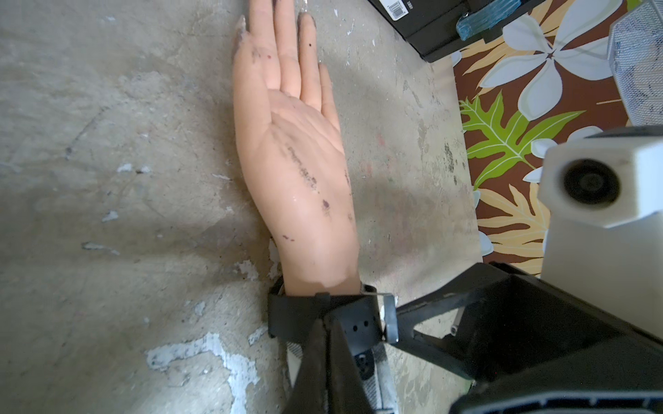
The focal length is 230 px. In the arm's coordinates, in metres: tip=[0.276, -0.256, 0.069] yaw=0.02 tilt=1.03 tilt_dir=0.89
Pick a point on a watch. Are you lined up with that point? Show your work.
Watch: pixel (296, 317)
Where the gripper would land if lowered straight down: (284, 323)
Offset right in the picture ≈ 0.003 m
Offset up in the picture ≈ 0.003 m
Picture right, in the arm's axes = (cos(yaw), sin(yaw)) = (cos(0.02), sin(0.02)) = (1.000, 0.020)
Picture up, in the arm's axes = (-sin(yaw), cos(yaw)) = (-0.020, 1.000)
Move = offset right × picture right + offset up × picture up = 0.003 × (1.000, 0.020) + 0.003 × (-0.020, 1.000) = (0.003, 0.003) m
Target = tip + move = (0.276, -0.256) + (0.003, 0.003) = (0.279, -0.253) m
Length of the move = √(0.003² + 0.003²) = 0.004 m
Lined up (within 0.02 m)? 0.004 < 0.02, so yes
